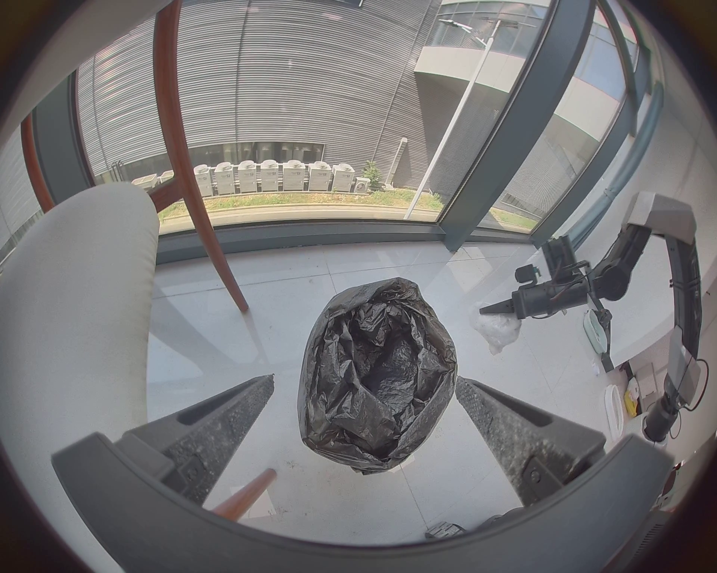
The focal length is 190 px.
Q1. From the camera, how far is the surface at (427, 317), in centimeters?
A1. 32.2 centimeters

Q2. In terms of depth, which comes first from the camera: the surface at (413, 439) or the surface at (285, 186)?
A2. The surface at (413, 439)

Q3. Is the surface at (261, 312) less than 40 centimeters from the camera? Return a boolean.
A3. False

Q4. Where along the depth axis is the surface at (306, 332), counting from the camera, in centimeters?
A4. 52.0 centimeters

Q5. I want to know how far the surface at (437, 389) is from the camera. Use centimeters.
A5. 25.0 centimeters

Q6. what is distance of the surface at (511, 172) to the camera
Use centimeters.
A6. 58.5 centimeters

